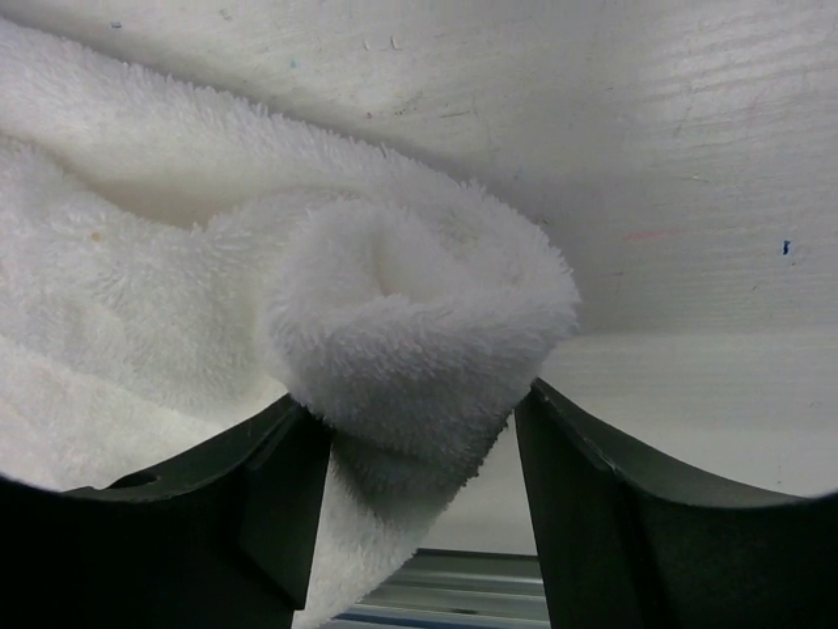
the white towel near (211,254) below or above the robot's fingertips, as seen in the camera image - above
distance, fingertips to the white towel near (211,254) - 7cm
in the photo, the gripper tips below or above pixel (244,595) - above
